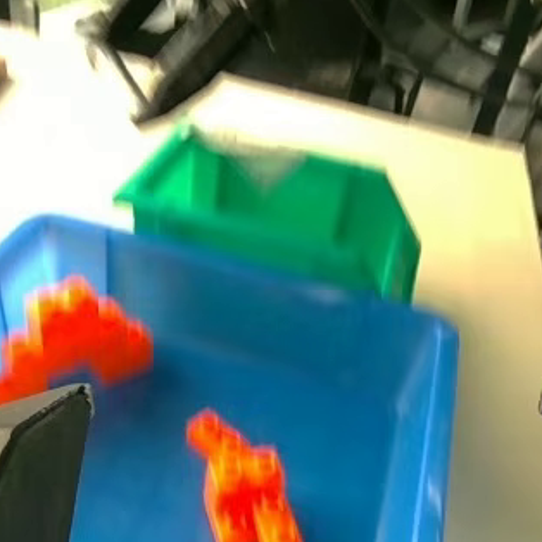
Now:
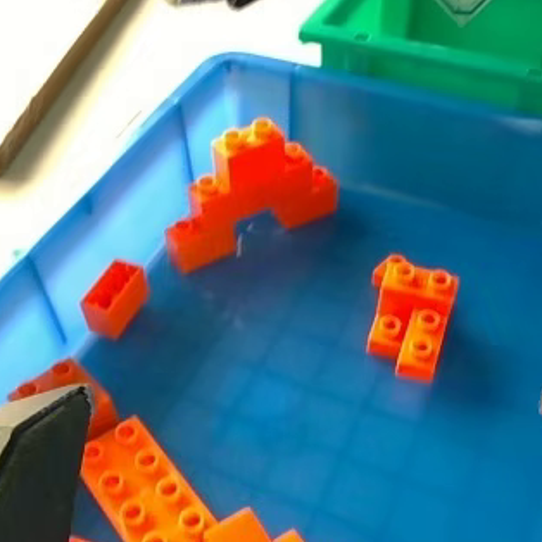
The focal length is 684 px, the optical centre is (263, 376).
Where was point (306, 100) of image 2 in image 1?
[122, 262]
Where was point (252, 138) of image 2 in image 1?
[67, 299]
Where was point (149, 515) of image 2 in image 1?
out of view
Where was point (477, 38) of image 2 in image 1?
[278, 210]
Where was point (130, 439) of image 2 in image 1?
out of view
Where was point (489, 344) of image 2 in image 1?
[297, 497]
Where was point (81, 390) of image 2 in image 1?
on the gripper
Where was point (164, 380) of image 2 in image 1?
out of view
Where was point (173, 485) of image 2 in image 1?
out of view
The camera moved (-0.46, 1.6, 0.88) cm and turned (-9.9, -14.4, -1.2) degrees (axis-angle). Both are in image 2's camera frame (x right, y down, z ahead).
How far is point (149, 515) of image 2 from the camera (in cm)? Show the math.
Match in image 1: out of view, so can't triangulate
Depth ≈ 22.8 cm
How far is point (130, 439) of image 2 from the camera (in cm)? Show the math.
Match in image 1: out of view, so can't triangulate
Depth ≈ 24.0 cm
